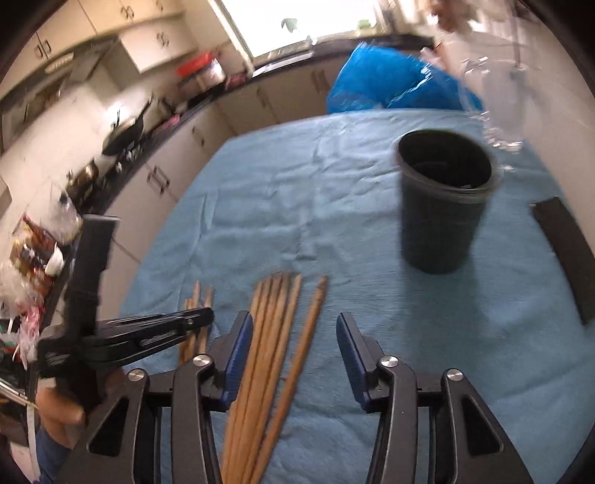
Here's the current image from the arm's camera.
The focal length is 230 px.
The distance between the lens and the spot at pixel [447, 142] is 0.135 m.
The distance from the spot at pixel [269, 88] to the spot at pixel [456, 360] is 1.539 m.
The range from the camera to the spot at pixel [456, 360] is 0.130 m.
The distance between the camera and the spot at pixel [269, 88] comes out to 1.133 m.
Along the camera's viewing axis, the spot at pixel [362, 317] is 0.182 m out.
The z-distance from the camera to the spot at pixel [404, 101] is 0.374 m.
